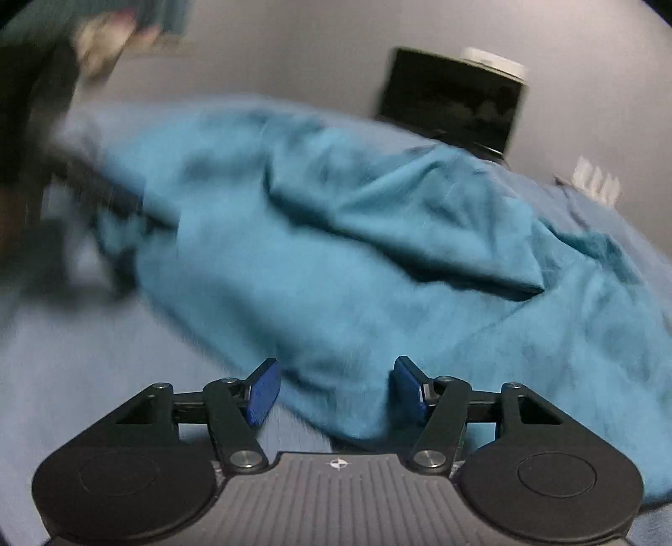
Please report the distance between the lens and the point at [447, 80]. Answer in a sentence.
From the viewpoint of this photo, the point at [447, 80] is 4.5 ft away.

How far is the point at [449, 39] from me, looking through this camera? Answer in a sentence.
The range from the camera to the point at [449, 39] is 4.4 ft.

how far away is the point at [300, 66] from the camera in this shot
Answer in a sentence.
The distance from the camera to the point at [300, 66] is 6.0 ft.

